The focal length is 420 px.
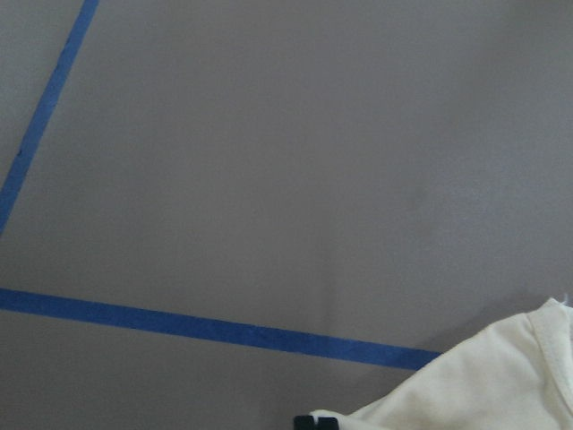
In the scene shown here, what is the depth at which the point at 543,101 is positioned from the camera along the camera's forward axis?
0.865 feet

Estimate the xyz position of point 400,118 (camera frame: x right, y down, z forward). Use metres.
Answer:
(0.069, -0.060, 0.254)

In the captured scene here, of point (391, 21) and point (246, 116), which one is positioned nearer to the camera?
point (246, 116)

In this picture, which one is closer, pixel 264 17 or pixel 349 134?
pixel 349 134

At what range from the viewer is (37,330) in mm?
199

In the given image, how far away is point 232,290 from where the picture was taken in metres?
0.210

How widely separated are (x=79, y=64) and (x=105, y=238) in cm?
12.0

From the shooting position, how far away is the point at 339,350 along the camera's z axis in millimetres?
201

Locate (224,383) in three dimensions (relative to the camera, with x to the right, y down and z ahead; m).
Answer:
(-0.029, 0.077, 0.194)

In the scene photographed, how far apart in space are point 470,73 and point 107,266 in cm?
24.8

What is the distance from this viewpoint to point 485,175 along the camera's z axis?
9.52 inches

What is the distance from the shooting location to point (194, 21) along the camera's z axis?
0.276 metres

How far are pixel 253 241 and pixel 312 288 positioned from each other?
0.039 metres

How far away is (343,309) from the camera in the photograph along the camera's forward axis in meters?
0.209

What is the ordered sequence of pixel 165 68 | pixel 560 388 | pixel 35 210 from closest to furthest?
1. pixel 560 388
2. pixel 35 210
3. pixel 165 68

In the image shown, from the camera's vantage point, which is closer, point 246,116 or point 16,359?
point 16,359

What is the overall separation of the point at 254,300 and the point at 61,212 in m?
0.114

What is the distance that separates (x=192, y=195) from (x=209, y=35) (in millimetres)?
115

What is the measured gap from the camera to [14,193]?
0.739 feet

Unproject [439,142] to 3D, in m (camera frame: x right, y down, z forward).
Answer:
(0.091, -0.045, 0.249)

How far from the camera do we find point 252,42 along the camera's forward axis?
0.271 metres

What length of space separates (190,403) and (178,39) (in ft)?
0.711

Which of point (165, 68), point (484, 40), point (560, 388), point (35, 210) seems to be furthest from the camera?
point (484, 40)
